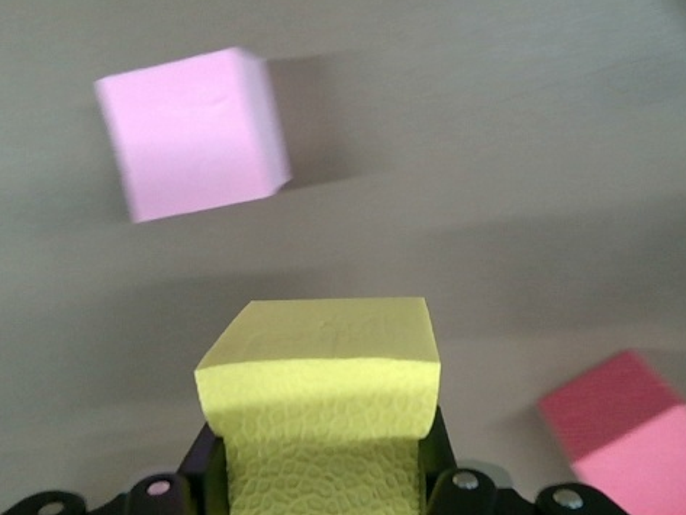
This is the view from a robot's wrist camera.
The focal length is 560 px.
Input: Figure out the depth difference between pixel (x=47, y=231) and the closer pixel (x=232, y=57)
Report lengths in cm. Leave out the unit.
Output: 8.4
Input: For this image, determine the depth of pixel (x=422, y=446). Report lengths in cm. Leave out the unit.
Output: 13.6
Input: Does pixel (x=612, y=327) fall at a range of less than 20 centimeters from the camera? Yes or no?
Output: No.
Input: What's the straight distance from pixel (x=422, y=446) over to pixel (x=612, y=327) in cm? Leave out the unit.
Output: 21.6
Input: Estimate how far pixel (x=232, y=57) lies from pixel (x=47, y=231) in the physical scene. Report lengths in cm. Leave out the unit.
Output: 15.8
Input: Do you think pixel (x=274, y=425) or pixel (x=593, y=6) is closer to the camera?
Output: pixel (x=274, y=425)
